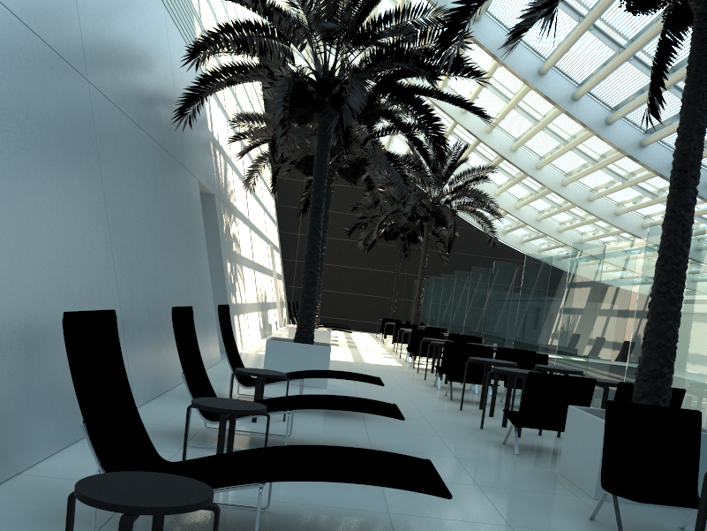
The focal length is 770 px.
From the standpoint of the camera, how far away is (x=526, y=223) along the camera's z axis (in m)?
30.7

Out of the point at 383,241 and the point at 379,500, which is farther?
the point at 383,241

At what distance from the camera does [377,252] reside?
37.1 m

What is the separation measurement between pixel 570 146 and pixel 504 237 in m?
15.7

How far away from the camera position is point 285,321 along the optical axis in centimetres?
3418

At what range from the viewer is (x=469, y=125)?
2463 cm

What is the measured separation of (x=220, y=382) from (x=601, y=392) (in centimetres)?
553

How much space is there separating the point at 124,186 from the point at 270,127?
28.7 ft

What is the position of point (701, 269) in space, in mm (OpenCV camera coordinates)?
(3856, 59, 8657)

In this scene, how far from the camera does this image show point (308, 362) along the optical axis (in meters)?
11.7

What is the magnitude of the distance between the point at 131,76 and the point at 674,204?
260 inches

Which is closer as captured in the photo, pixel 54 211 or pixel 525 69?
pixel 54 211

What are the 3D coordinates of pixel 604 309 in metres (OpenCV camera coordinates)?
(3.72, 0.66, 11.49)

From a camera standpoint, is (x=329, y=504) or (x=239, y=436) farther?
(x=239, y=436)

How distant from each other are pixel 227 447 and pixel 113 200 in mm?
3483

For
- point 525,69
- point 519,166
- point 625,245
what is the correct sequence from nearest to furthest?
point 625,245
point 525,69
point 519,166

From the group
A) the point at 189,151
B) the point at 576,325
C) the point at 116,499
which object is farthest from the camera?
the point at 189,151

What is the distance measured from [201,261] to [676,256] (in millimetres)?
8623

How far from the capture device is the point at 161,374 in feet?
30.5

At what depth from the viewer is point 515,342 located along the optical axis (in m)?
14.6

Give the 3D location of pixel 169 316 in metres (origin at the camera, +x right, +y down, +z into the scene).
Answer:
(-2.43, 0.68, 10.16)

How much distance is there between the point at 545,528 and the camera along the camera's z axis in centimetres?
499

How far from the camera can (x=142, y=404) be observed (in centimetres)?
818
